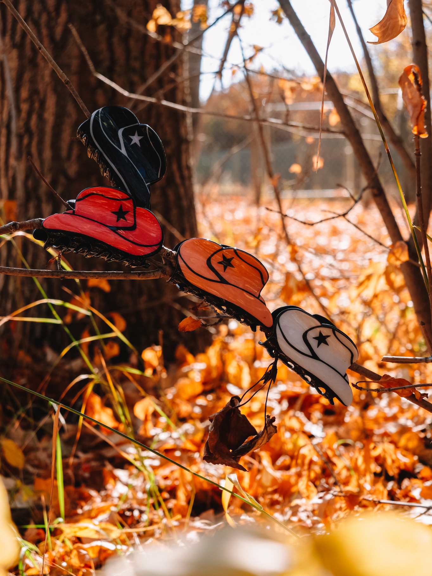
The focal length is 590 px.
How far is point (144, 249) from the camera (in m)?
0.472
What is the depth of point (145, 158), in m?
0.524
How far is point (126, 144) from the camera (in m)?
0.512
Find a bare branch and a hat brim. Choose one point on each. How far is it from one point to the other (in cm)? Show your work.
Bare branch: pixel (47, 183), depth ≈ 47.9 cm
Hat brim: pixel (106, 233), depth ≈ 46.1 cm
Difference in the image plane ≈ 6.6 cm
Depth difference = 47.9 − 46.1 = 1.8 cm
Total distance = √(difference in the image plane² + depth difference²) = √(6.6² + 1.8²) = 6.8 cm
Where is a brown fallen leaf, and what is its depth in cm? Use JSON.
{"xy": [227, 435], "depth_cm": 52.6}
